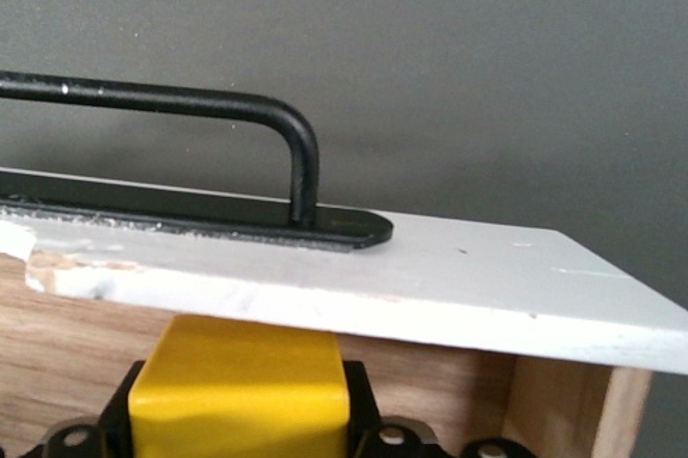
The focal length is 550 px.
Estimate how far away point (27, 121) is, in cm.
29.4
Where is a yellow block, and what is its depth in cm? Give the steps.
Position in the image: (238, 405)
Opposite edges: (132, 427), (345, 427)
Size in the image = 345 - 132 = 213 px
Actual size ≈ 4.7 cm
Distance from the camera = focal length * actual size / size in the image = 550 * 4.7 / 213 = 12.1 cm
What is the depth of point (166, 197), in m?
0.152
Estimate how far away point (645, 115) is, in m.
0.275
